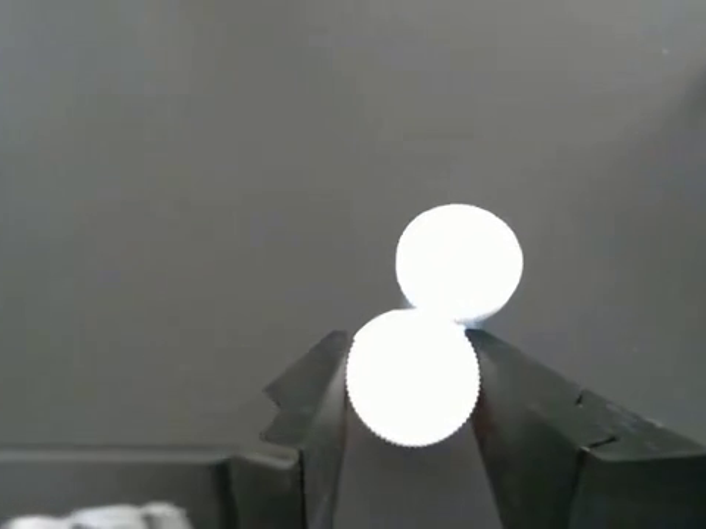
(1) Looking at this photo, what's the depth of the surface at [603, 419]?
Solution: I'd say 2.5 inches.
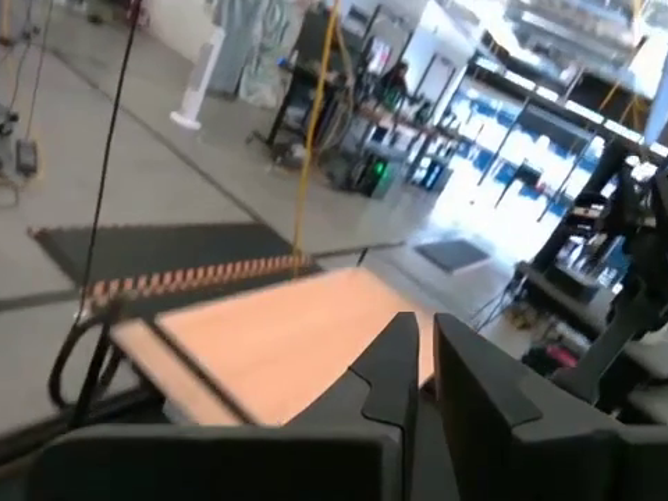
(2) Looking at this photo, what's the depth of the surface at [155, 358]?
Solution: I'd say 14.3 inches.
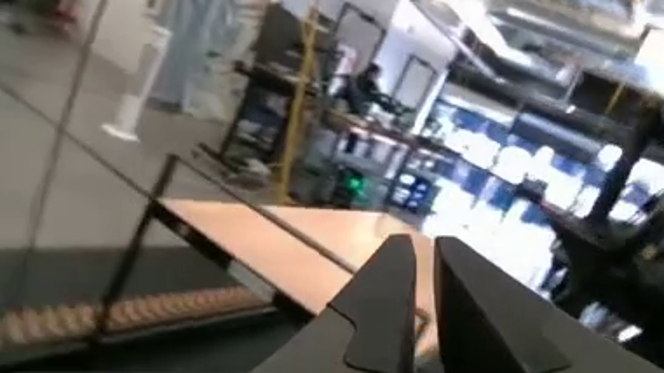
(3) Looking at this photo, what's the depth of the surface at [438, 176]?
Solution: I'd say 199.4 inches.
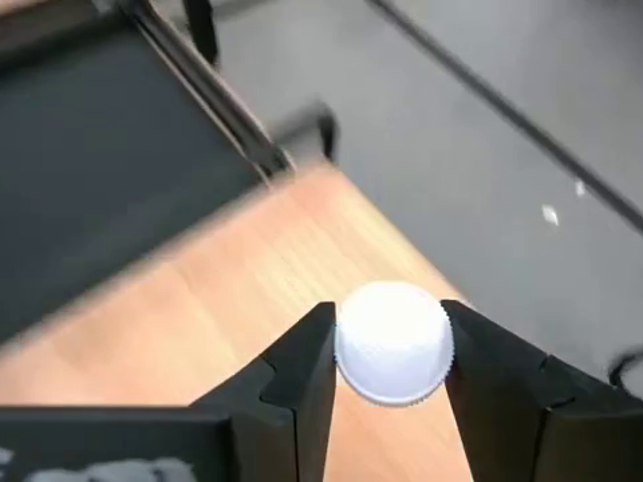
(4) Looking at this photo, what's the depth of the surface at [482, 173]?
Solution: I'd say 58.2 inches.
